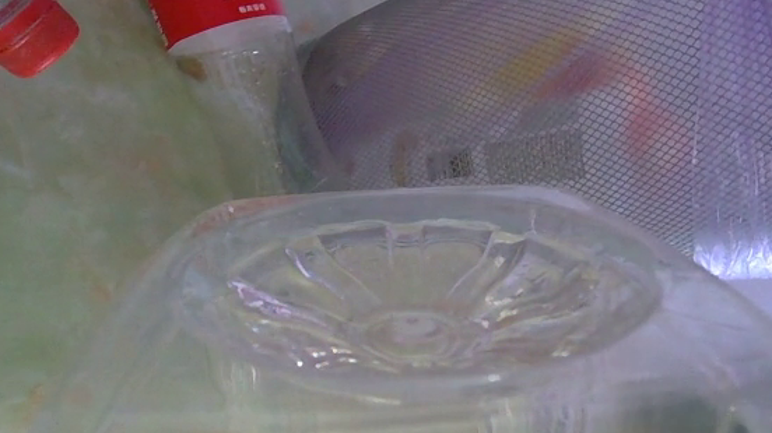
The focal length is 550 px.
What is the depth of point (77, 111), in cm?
23.7
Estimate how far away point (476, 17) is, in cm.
28.4
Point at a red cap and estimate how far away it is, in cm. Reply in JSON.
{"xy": [41, 32], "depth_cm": 18.8}
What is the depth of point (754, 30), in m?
0.217
